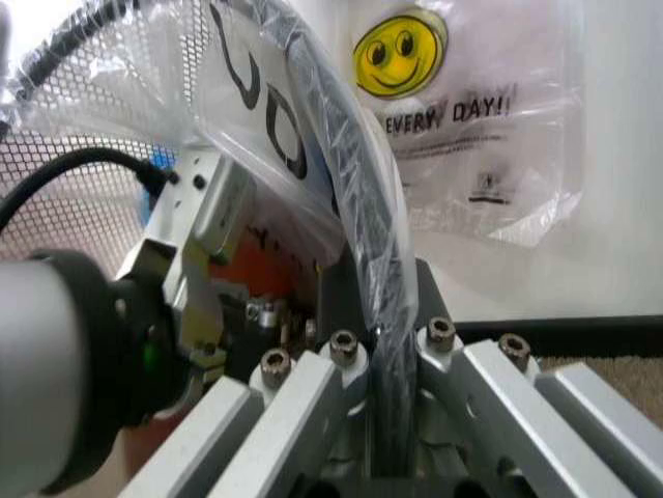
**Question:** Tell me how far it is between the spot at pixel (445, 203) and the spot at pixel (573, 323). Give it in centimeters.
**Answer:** 22.4 cm

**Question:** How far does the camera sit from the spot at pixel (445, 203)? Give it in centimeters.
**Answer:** 39.5 cm

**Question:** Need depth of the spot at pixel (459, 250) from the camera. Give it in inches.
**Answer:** 17.7 in

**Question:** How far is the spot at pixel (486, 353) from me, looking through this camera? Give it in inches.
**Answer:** 3.1 in

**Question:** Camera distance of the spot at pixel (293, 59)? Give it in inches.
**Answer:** 4.2 in

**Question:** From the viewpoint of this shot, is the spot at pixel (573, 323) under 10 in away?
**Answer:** no

